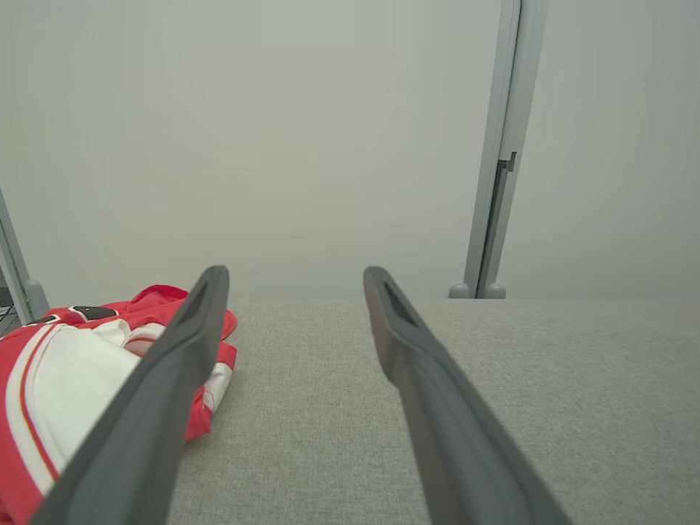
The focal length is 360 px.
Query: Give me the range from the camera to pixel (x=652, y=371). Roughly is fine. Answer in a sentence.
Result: Relative to the camera, pixel (x=652, y=371) sits at a depth of 33 cm.
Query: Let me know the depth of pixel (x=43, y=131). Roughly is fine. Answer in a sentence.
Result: The z-distance from the camera to pixel (x=43, y=131) is 61 cm.
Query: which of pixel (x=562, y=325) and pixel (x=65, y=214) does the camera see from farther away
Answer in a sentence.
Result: Given pixel (x=562, y=325) and pixel (x=65, y=214), the farther one from the lens is pixel (x=65, y=214).
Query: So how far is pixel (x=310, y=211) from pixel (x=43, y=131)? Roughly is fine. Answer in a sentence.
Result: In the real scene, pixel (x=310, y=211) and pixel (x=43, y=131) are separated by 54 cm, point to point.
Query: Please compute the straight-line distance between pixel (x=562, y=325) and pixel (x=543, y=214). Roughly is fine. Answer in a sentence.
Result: Between pixel (x=562, y=325) and pixel (x=543, y=214), the distance is 37 cm.
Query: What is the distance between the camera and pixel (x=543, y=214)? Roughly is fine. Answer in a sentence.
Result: From the lens, pixel (x=543, y=214) is about 71 cm away.
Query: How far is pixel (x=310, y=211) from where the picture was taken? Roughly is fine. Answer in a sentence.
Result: The camera is separated from pixel (x=310, y=211) by 69 cm.
